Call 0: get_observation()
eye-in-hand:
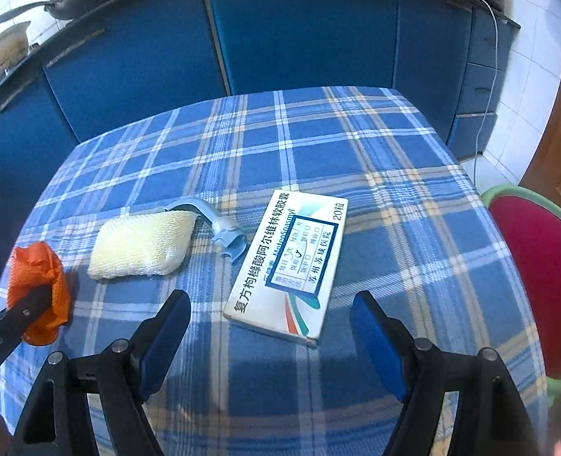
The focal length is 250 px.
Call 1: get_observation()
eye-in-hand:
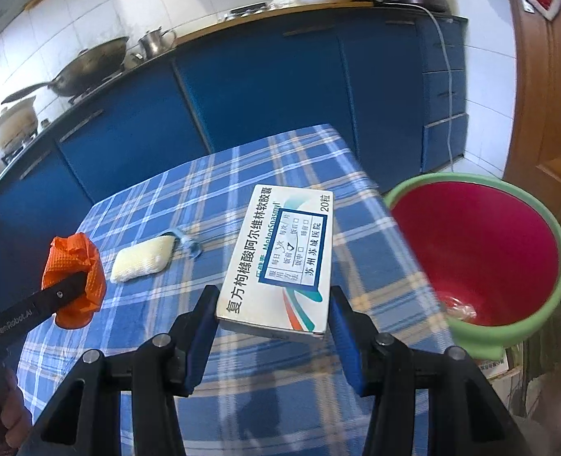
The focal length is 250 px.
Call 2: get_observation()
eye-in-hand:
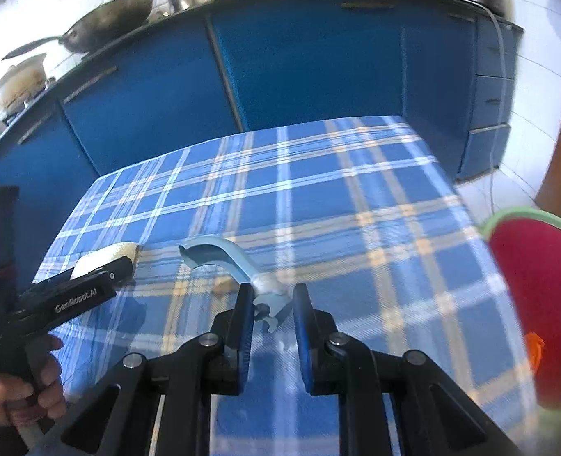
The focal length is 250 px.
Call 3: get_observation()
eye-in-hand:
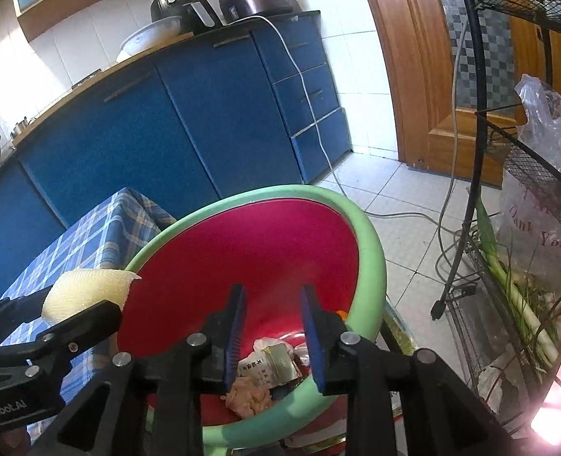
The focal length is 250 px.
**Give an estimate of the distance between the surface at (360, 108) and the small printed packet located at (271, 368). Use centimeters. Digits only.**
118

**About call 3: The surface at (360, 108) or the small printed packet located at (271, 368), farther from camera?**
surface at (360, 108)

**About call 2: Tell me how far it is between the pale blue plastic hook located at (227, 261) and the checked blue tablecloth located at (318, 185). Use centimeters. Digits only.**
13

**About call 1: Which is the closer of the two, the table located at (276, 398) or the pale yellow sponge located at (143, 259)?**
table

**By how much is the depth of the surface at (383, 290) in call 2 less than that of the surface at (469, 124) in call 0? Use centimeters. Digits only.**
67

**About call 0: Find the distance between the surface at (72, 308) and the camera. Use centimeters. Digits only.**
15

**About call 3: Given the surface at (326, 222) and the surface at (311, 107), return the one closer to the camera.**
surface at (326, 222)

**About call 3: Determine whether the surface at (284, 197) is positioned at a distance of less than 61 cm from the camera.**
yes

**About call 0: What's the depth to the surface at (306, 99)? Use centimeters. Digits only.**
29

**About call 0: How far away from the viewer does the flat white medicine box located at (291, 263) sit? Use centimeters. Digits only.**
13

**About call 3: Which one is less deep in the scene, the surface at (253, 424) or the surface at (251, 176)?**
surface at (253, 424)

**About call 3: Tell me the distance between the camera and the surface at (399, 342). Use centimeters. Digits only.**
32

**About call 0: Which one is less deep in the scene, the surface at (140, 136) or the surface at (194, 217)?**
surface at (194, 217)

